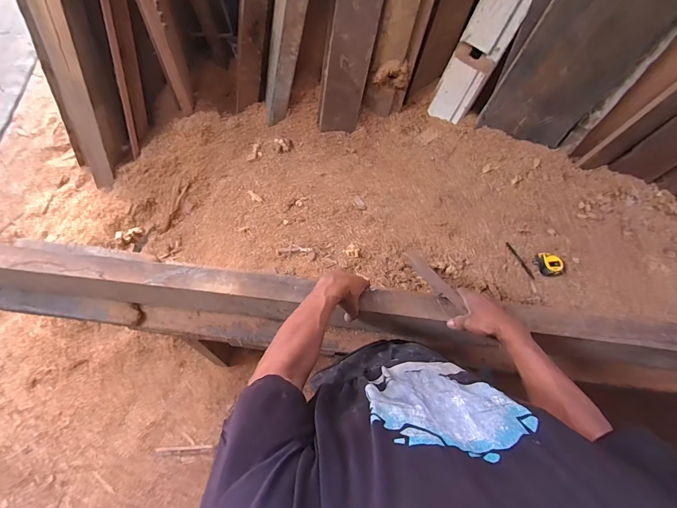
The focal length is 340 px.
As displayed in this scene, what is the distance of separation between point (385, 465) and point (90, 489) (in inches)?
63.29

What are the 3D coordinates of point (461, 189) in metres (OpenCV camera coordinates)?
(0.413, -0.216, 1.149)

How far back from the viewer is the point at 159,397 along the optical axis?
4.541 ft

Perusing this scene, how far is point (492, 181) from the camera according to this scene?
1.139m

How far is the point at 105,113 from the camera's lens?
47.86 inches

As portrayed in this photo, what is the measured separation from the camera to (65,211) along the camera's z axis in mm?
1623

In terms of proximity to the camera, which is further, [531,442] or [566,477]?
[531,442]

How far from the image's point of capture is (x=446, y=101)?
1148mm

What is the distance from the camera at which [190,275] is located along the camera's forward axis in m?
0.743

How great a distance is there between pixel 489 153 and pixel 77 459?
1919 mm

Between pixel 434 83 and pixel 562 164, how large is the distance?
511mm

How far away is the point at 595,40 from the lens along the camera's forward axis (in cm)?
90.2

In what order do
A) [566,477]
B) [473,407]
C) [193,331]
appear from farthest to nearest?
[193,331], [473,407], [566,477]

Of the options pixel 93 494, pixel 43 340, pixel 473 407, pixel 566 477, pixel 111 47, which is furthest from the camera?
pixel 43 340

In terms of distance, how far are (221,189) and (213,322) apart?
66.4cm

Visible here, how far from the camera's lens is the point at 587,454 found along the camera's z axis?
266 mm

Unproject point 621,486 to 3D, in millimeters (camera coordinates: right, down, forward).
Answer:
(194, 159, 234)

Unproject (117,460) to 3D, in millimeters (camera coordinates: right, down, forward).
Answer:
(-853, 800, 1319)

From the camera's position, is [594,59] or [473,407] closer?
[473,407]

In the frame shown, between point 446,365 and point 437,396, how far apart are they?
0.345 ft

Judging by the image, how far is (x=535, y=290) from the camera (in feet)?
3.431

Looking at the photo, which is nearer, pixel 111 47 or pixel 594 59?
pixel 594 59

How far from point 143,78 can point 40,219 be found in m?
0.961
